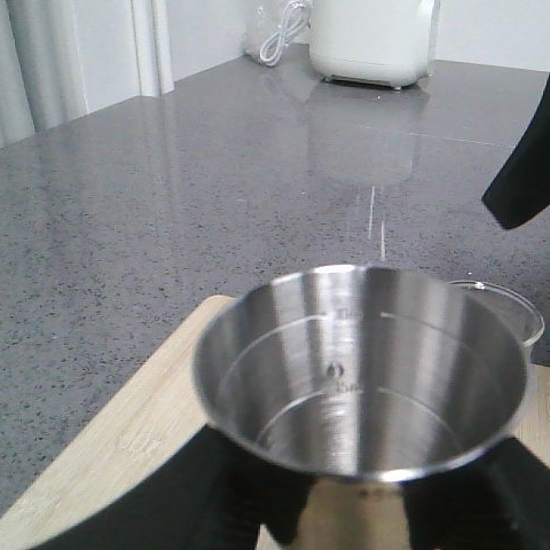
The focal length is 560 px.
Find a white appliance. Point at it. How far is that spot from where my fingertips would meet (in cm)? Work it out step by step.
Where the fingertips would meet: at (352, 412), depth: about 11.6 cm
White appliance: at (366, 40), depth: about 90.8 cm
Ahead = object depth - fingertip depth = 90.8 - 11.6 = 79.2 cm
Right of the fingertips: about 1.9 cm
Down from the fingertips: about -37.1 cm
Straight-line distance = sqrt(ahead^2 + right^2 + down^2) = sqrt(79.2^2 + 1.9^2 + (-37.1)^2) = 87.5 cm
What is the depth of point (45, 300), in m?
0.356
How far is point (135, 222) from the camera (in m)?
0.460
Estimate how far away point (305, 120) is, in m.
0.762
